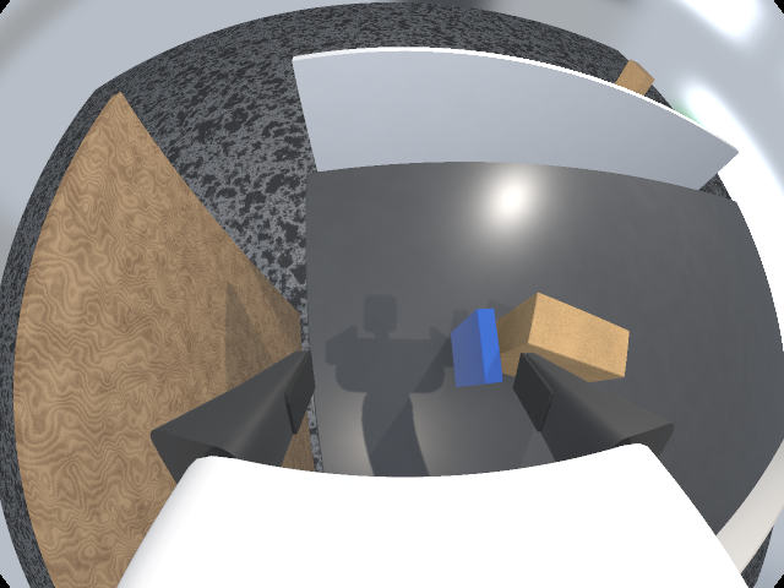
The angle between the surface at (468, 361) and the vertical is 0 deg.
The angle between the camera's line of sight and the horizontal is 71 deg.
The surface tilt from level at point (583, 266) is 0 deg.
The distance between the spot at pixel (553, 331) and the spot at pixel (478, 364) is 8.2 cm.
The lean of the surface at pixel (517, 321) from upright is 0 deg.
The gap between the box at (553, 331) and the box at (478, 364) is 0.8 cm.
